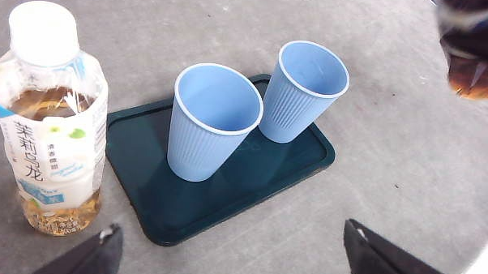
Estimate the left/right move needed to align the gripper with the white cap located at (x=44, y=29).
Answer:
Laterally, the white cap located at (x=44, y=29) lies away from the gripper tips by 9.9 centimetres to the left.
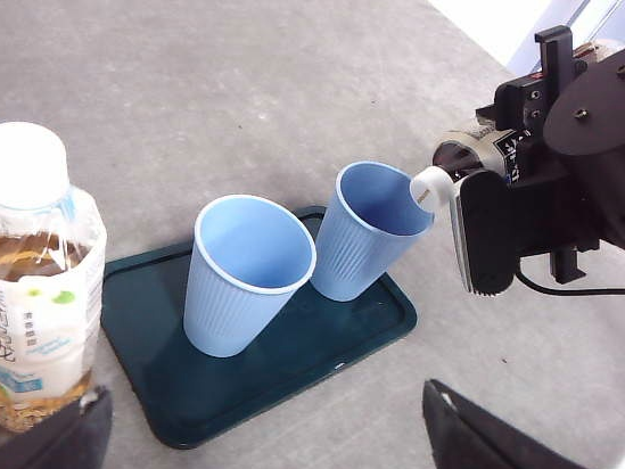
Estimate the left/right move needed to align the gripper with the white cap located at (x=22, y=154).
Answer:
Laterally, the white cap located at (x=22, y=154) lies away from the gripper tips by 9.6 centimetres to the left.
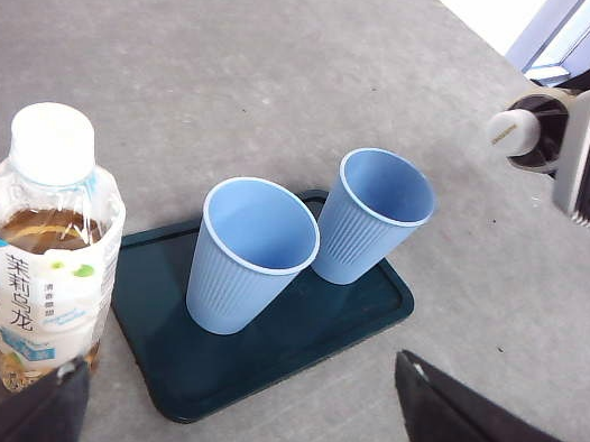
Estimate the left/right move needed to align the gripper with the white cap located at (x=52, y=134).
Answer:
Laterally, the white cap located at (x=52, y=134) lies away from the gripper tips by 7.8 centimetres to the left.
